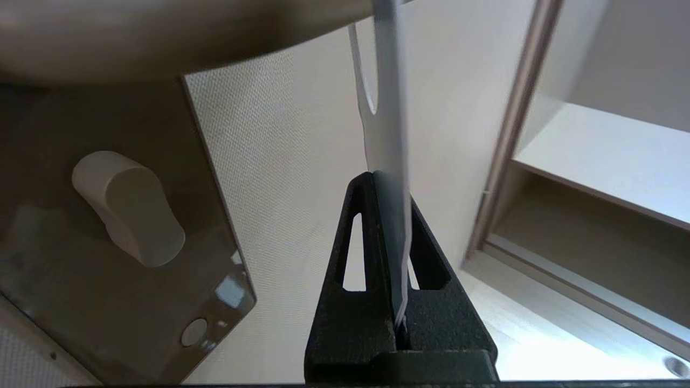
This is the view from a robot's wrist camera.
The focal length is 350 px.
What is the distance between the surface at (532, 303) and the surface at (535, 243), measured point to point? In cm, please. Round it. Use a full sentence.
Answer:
Going straight from the surface at (532, 303) to the surface at (535, 243) covers 23 cm.
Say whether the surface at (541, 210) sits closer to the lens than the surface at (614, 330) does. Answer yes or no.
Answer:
no
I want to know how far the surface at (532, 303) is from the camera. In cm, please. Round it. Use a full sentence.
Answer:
The surface at (532, 303) is at a depth of 111 cm.
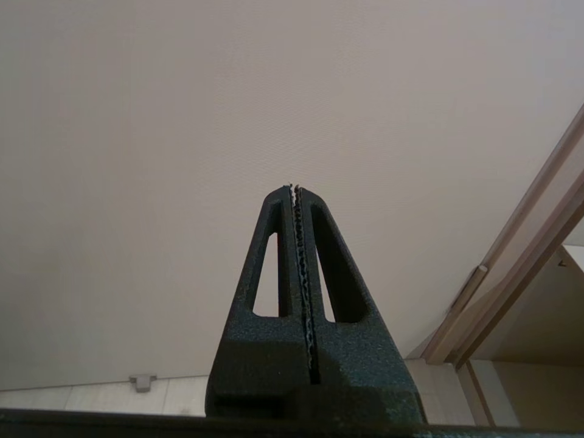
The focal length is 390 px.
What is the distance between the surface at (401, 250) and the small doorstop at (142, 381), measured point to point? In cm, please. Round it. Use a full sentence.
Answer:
Going straight from the surface at (401, 250) to the small doorstop at (142, 381) covers 53 cm.
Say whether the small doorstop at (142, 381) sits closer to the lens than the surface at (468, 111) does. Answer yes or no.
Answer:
no
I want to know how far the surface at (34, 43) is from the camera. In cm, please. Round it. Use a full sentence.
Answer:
The surface at (34, 43) is at a depth of 28 cm.
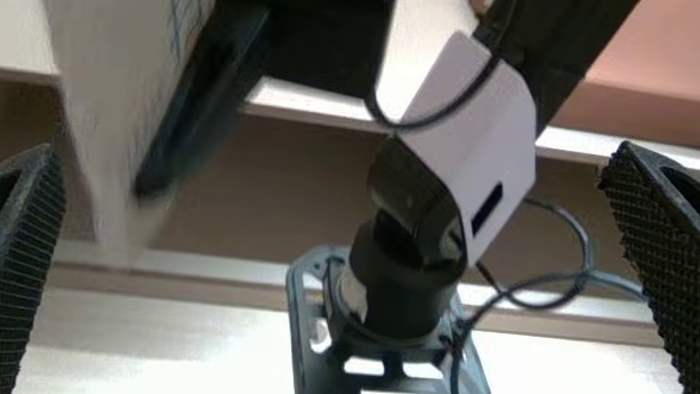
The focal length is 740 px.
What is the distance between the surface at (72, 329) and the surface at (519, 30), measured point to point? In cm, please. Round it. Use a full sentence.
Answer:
Going straight from the surface at (72, 329) to the surface at (519, 30) covers 92 cm.
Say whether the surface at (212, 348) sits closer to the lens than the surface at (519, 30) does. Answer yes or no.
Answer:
no
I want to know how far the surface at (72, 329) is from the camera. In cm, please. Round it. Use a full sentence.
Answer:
The surface at (72, 329) is at a depth of 114 cm.
